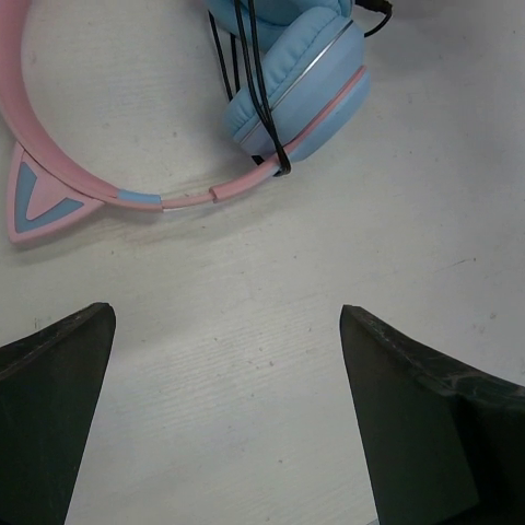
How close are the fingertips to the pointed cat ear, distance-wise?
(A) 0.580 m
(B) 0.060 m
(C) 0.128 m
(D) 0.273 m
(C)

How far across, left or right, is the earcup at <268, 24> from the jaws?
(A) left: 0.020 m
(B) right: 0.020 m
(B)

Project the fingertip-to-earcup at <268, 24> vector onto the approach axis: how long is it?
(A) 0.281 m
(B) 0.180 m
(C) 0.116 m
(B)

